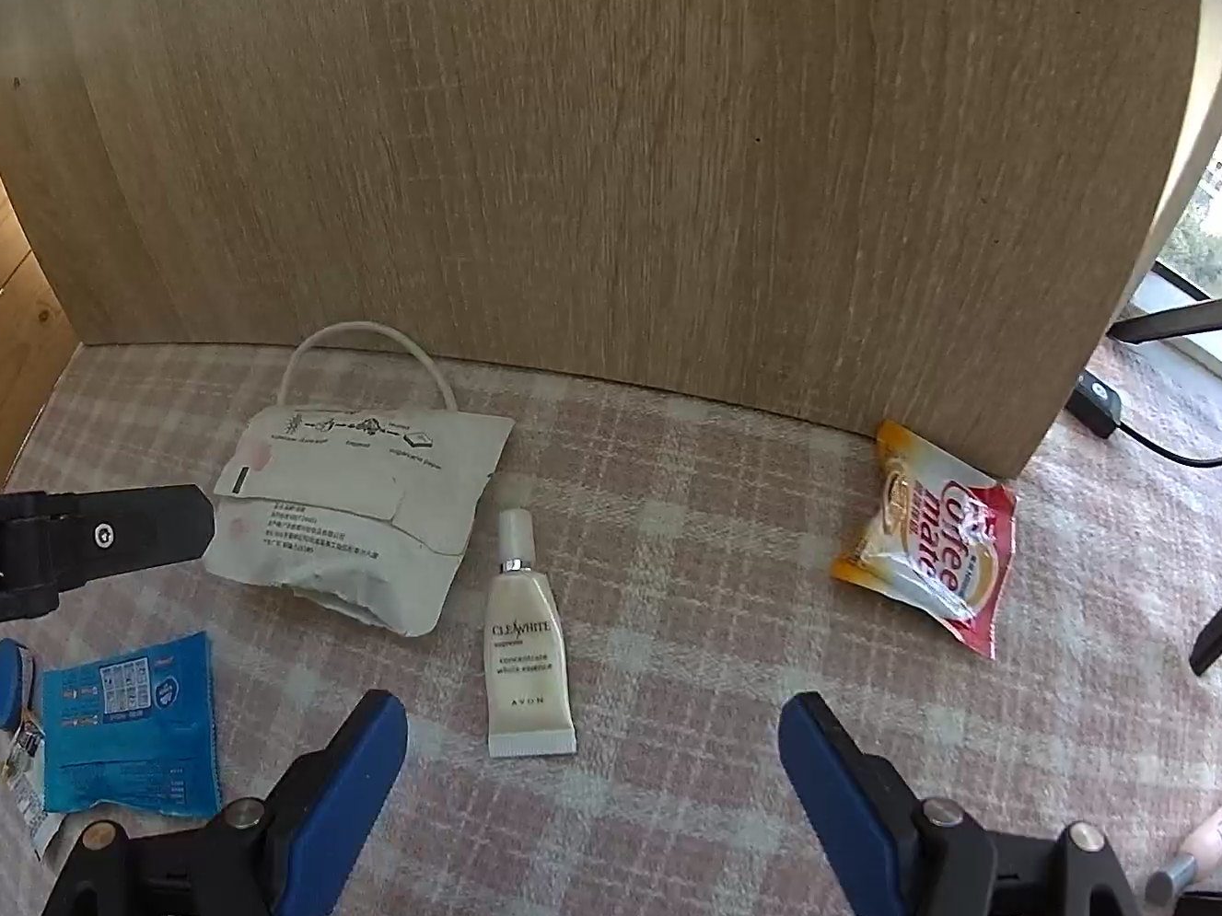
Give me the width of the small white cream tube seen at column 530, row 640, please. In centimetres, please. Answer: 2.2 centimetres
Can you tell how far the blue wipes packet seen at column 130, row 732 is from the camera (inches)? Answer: 6.0 inches
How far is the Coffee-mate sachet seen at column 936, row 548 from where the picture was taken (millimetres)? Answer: 146 millimetres
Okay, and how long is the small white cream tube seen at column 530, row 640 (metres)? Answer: 0.070 metres
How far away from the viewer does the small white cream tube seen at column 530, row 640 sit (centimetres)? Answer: 15.1 centimetres
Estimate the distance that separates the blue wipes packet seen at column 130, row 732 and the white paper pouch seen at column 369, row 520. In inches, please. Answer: 5.2 inches
